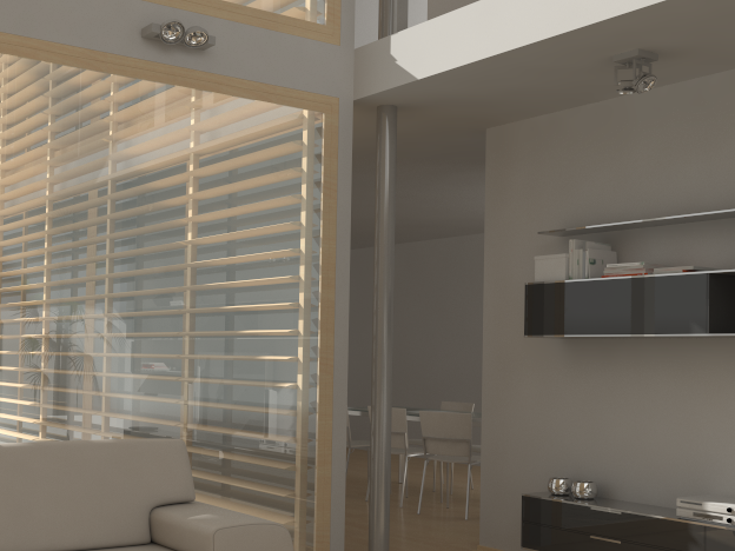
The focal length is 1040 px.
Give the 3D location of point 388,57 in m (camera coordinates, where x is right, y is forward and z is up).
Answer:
(0.11, 5.87, 1.21)

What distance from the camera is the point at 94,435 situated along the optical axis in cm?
503

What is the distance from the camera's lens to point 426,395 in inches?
507

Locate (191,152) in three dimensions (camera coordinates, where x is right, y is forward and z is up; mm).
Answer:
(-919, 5445, 641)

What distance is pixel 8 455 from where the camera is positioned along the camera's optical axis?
3959mm

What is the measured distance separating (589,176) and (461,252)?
21.2 feet

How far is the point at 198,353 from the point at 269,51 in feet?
5.61

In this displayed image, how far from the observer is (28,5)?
195 inches

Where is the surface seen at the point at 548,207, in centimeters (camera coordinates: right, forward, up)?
(108, 633, 40)

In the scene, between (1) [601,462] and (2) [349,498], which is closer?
(1) [601,462]

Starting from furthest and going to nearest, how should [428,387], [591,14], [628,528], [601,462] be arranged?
[428,387] → [601,462] → [628,528] → [591,14]

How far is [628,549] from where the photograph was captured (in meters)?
5.33

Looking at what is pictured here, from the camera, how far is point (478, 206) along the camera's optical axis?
10.2 metres

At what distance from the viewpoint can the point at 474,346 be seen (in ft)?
40.2

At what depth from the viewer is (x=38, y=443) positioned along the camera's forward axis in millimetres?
4078

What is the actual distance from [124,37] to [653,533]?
3621 mm

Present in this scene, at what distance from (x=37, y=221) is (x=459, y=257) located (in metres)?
8.10

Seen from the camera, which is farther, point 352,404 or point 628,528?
point 352,404

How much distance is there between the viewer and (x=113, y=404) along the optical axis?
16.7 feet

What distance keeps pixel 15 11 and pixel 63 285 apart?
4.30 feet

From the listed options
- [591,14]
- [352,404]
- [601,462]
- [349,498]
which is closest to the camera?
[591,14]

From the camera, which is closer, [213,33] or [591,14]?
[591,14]

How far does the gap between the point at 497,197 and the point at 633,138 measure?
41.8 inches
